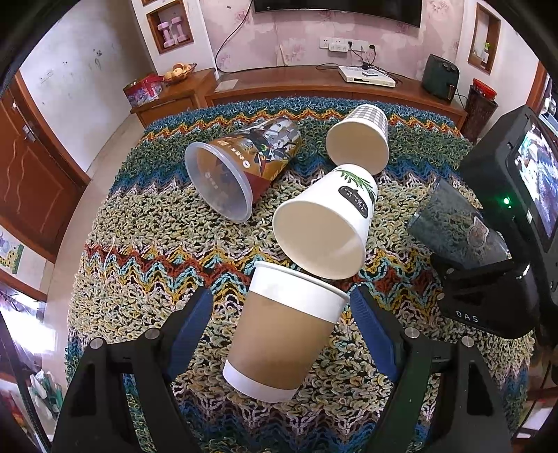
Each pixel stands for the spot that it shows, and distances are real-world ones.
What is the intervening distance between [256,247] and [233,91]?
3.906ft

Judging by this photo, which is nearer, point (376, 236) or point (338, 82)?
point (376, 236)

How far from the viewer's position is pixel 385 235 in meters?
0.20

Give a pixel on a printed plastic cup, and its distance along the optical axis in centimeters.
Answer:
(244, 171), 16.7 centimeters

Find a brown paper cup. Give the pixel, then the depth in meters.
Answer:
(279, 335), 0.111 meters

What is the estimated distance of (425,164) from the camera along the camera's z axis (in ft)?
0.78

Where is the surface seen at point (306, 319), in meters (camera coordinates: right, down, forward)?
(0.014, 0.048, 0.112)

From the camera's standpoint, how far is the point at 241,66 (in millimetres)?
1173

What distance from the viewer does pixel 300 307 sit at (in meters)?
0.11

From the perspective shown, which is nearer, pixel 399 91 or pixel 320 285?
pixel 320 285

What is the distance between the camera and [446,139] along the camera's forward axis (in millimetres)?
262

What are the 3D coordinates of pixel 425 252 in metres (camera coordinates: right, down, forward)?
(0.146, 0.020, 0.179)

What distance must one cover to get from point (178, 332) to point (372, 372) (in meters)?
0.15

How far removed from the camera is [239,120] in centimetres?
31.7

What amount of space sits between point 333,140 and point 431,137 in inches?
8.32

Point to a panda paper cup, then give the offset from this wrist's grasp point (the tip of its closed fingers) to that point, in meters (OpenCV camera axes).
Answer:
(324, 227), offset (0.027, -0.038, -0.002)

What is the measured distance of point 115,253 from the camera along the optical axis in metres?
0.21

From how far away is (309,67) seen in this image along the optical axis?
112.3 centimetres

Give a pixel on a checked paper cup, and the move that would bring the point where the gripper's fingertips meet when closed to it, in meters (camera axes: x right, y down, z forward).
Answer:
(359, 139), offset (0.081, -0.130, 0.063)

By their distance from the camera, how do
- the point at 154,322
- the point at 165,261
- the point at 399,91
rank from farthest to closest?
the point at 399,91 → the point at 165,261 → the point at 154,322

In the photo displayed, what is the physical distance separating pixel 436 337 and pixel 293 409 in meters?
0.14
